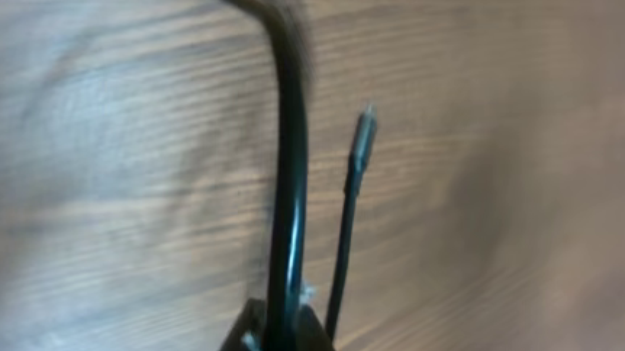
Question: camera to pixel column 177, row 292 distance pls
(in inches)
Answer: 12.9 in

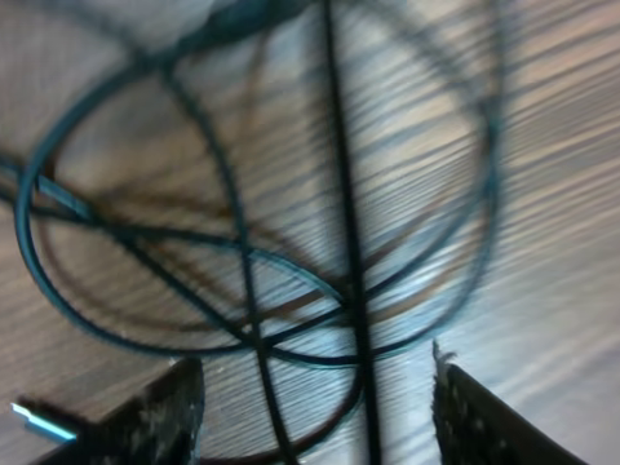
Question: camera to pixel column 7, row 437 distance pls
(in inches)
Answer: 7.0 in

